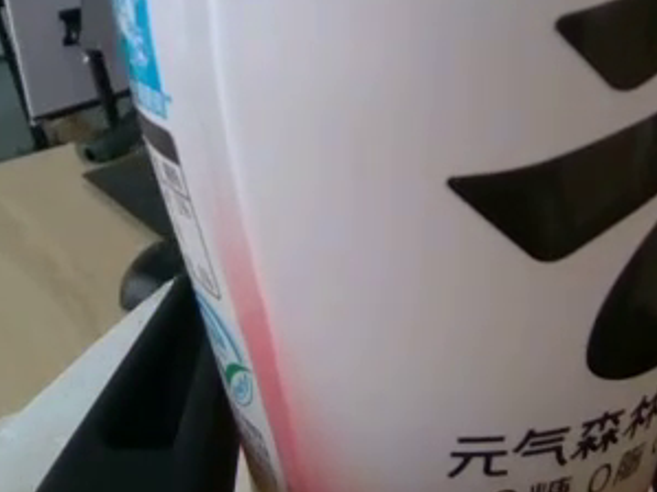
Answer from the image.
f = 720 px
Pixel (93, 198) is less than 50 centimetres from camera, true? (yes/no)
No
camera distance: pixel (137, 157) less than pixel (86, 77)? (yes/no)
Yes
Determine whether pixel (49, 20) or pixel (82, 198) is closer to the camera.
Pixel (82, 198), it seems.
